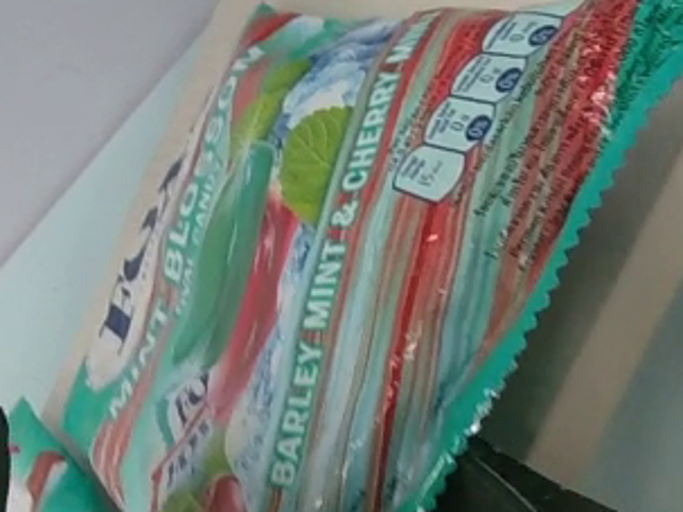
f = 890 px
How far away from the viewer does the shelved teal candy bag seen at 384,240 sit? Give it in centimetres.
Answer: Depth: 14.5 centimetres.
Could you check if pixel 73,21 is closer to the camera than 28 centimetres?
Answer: no
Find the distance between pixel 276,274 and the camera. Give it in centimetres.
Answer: It's 16.6 centimetres away.
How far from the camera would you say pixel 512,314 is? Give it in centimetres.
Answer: Somewhere near 12.0 centimetres.
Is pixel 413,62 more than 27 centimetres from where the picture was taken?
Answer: no
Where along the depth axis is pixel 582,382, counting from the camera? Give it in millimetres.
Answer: Looks like 152 millimetres.
